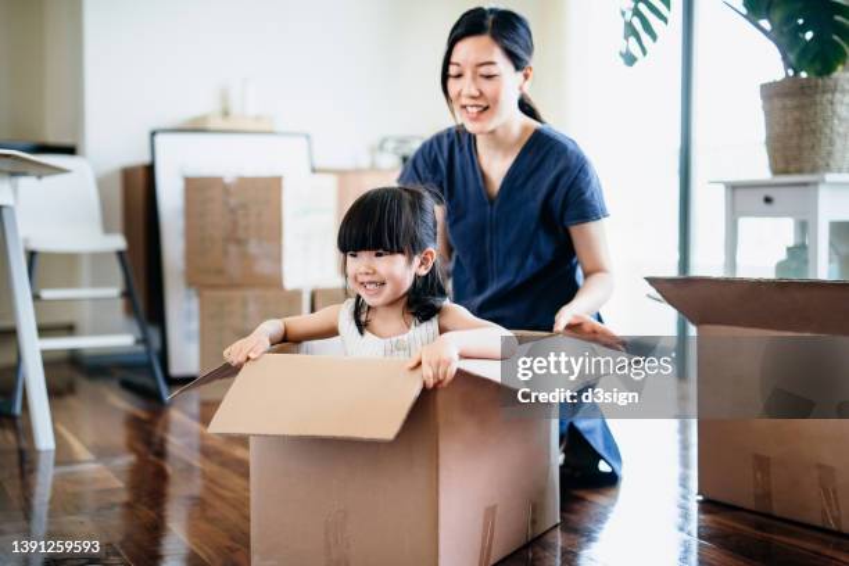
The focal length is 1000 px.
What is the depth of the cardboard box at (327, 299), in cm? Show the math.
Edge pixels: (312, 304), (347, 293)
Actual size ~ 13.0 cm
Size in pixels = sqrt((347 - 312)**2 + (304 - 293)**2) = 37 px
Distance = focal length * actual size / size in pixels = 1000 * 13.0 / 37 = 351.4 cm
